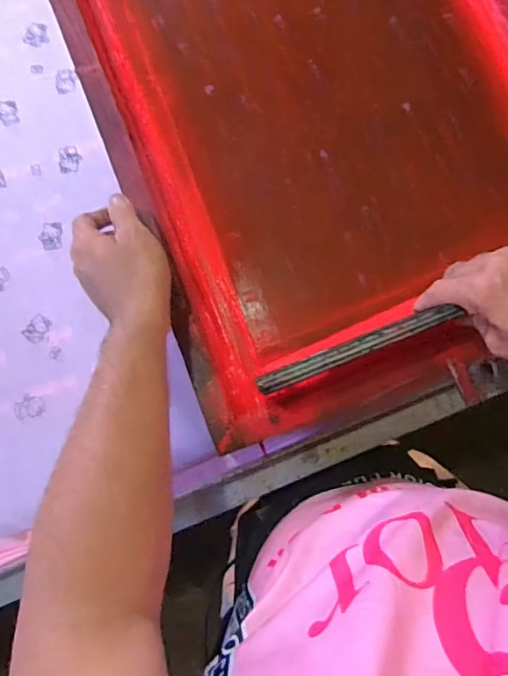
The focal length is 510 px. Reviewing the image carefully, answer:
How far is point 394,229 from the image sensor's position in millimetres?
586

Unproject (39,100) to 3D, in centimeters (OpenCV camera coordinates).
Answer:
(-25.8, -28.8, 60.7)

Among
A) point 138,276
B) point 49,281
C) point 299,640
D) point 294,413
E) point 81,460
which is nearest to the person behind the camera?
point 299,640

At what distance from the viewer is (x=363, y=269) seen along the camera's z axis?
575mm

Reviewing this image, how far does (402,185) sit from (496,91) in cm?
16.4

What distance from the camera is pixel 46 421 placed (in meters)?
0.566

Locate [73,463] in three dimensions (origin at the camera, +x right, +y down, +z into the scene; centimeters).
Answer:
(-12.6, 8.7, 36.4)

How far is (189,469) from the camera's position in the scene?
581 millimetres

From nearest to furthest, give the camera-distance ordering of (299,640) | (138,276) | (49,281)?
1. (299,640)
2. (138,276)
3. (49,281)

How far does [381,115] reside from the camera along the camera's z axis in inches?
23.85

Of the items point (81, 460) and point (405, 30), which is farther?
point (405, 30)

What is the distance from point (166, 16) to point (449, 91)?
367mm

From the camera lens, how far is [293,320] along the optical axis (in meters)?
0.571

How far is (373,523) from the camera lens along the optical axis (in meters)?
0.378

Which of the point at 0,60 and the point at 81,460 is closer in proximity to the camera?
the point at 81,460

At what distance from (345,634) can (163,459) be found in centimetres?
18.6

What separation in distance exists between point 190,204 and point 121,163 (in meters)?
0.087

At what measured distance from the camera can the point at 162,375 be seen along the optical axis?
44.3 cm

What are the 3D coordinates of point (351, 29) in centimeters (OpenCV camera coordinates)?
(12.4, -39.0, 62.2)

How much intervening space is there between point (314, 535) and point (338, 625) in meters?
0.100

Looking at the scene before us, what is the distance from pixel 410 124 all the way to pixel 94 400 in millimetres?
487

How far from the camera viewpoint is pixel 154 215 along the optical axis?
0.528 m

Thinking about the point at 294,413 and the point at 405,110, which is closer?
the point at 294,413
